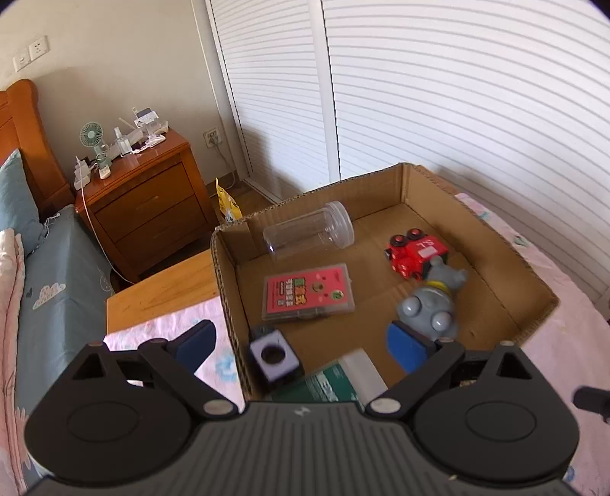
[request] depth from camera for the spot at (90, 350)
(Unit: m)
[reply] ~0.073 meters
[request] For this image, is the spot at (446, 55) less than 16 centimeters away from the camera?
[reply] no
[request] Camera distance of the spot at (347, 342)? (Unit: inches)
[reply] ~9.6 inches
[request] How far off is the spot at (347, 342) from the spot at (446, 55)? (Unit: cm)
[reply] ~47.9 centimeters
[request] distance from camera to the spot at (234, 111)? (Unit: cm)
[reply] ~124.6 centimeters
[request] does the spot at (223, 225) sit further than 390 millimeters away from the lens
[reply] no
